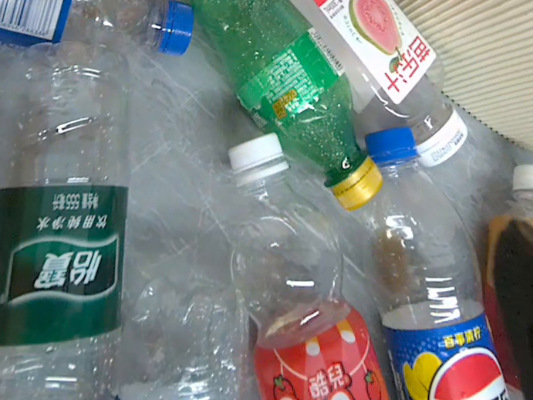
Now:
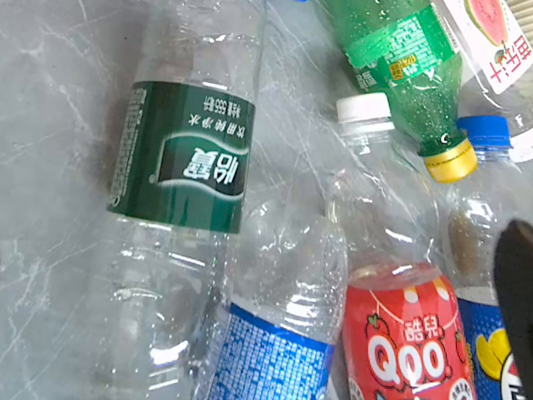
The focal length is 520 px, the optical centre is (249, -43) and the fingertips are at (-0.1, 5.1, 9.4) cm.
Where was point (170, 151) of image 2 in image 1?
[19, 264]
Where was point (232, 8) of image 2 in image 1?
[82, 91]
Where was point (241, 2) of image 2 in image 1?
[90, 82]
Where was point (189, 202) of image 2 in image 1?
[44, 315]
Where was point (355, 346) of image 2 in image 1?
out of view
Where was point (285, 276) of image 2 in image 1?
[169, 364]
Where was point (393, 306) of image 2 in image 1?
[295, 363]
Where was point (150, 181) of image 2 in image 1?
[1, 301]
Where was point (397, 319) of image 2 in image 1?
[301, 376]
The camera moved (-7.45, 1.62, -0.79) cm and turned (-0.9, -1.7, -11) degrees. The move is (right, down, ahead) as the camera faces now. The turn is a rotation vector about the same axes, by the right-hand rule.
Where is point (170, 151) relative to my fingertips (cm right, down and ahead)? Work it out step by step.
In image 1: (19, 264)
Lens distortion: small
With the camera's turn undone = (19, 264) rotated by (0.9, 1.7, 11) degrees = (-13, 202)
Parallax in x = -13 − 170 = -183 px
Pixels from centre = -13 − 249 = -262 px
Depth = (focal length × move right − pixels from centre × move ahead) / parallax = (520 × (-7.45) − (-262) × (-0.79)) / (-183) = (-3874 − 206.98) / (-183) = -4080.98 / (-183) = 22.3 cm
Right of the camera ≈ -3.4 cm
Down from the camera ≈ 7.8 cm
Offset = (right, down, depth) − fingertips = (-3.4, 7.8, 22.3) − (-0.1, 5.1, 9.4) = (-3.3, 2.7, 12.9) cm
Would the fingertips close on that exact spot? no
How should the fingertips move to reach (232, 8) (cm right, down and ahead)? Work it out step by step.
In image 1: (82, 91)
Lens distortion: small
With the camera's turn undone = (82, 91) rotated by (0.9, 1.7, 11) degrees = (78, 49)
Parallax in x = 78 − 232 = -154 px
Pixels from centre = 78 − 249 = -171 px
Depth = (focal length × move right − pixels from centre × move ahead) / parallax = (520 × (-7.45) − (-171) × (-0.79)) / (-154) = (-3874 − 135.09) / (-154) = -4009.09 / (-154) = 26.0 cm
Right of the camera ≈ -0.8 cm
Down from the camera ≈ 2.4 cm
Offset = (right, down, depth) − fingertips = (-0.8, 2.4, 26.0) − (-0.1, 5.1, 9.4) = (-0.7, -2.7, 16.6) cm
Would the fingertips close on that exact spot? no
